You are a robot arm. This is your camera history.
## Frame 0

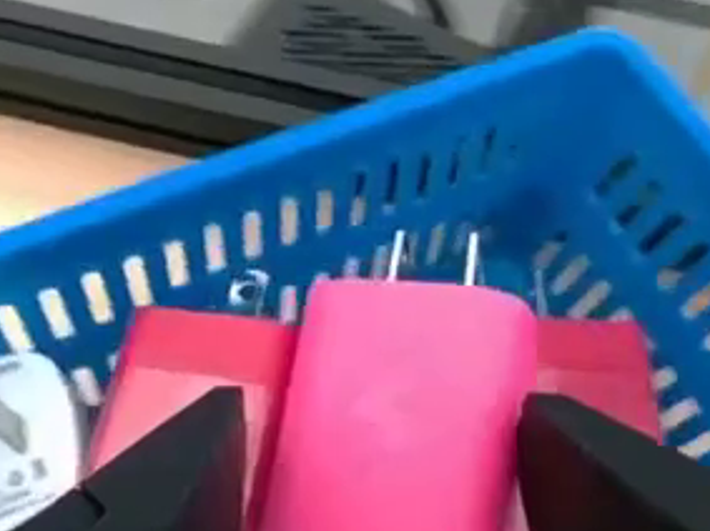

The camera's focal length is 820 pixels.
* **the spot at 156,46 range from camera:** 19.1 centimetres
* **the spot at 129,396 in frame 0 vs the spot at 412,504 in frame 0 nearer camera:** The spot at 412,504 in frame 0
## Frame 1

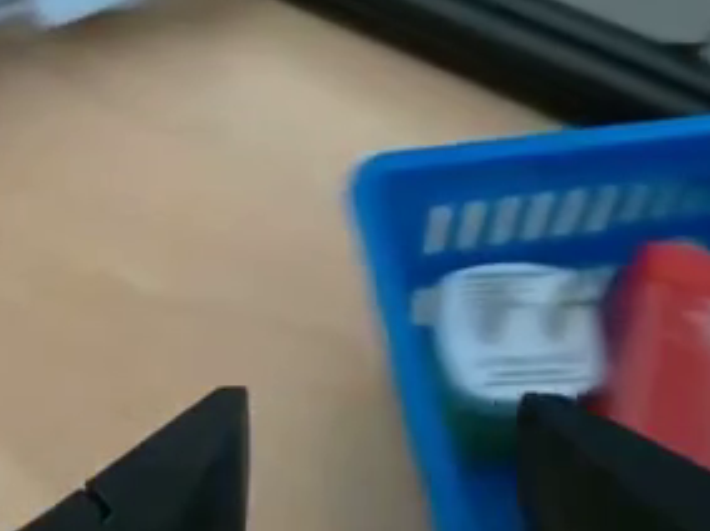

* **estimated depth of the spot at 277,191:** 21.4 centimetres
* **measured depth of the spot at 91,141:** 21.8 centimetres
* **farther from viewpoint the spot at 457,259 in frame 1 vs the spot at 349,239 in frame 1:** The spot at 349,239 in frame 1
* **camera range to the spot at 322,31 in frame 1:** 24.9 centimetres
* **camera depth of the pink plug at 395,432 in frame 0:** 8.9 centimetres
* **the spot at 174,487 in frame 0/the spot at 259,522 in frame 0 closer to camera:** The spot at 174,487 in frame 0
